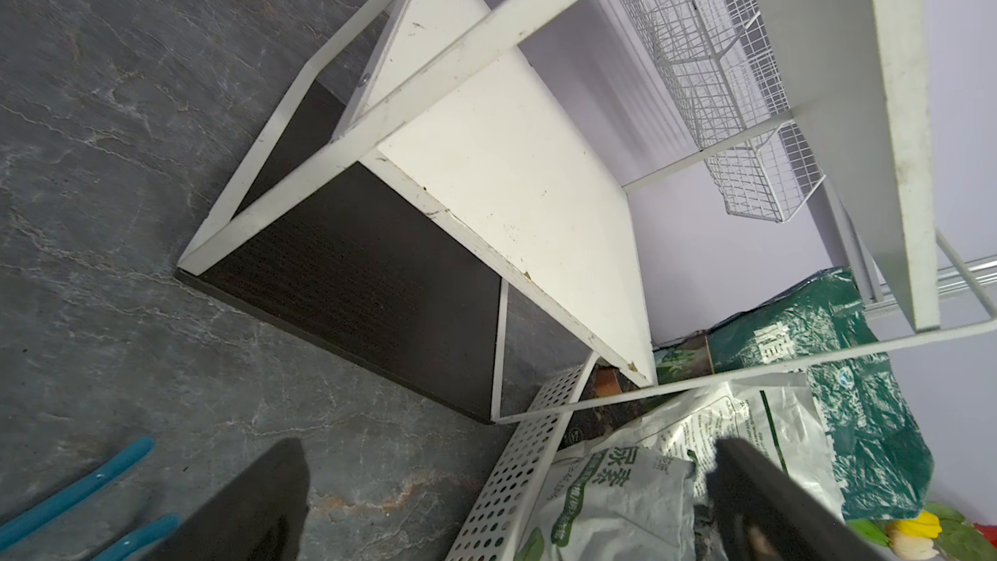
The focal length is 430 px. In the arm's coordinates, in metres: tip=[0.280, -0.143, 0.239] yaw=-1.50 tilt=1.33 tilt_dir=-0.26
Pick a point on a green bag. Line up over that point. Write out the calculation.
Green bag: at (812, 321)
Spot straight below the gripper: (123, 532)
Offset right in the image ≈ 0.386 m
Offset up in the image ≈ 0.166 m
Image right, in the arm's axes = (cos(yaw), sin(yaw)) = (cos(-1.50), sin(-1.50)) = (0.071, -0.997)
Image up, in the arm's axes = (-sin(yaw), cos(yaw)) = (0.997, 0.071)
Move = offset right × image right + offset up × image up = 0.386 × (0.071, -0.997) + 0.166 × (0.997, 0.071) = (0.193, -0.373) m
New position = tip + move = (0.280, -0.143) + (0.193, -0.373) = (0.473, -0.516) m
Distance to move = √(0.193² + (-0.373)²) = 0.420 m
Already lined up (within 0.02 m)? 0.420 ≥ 0.02, so no
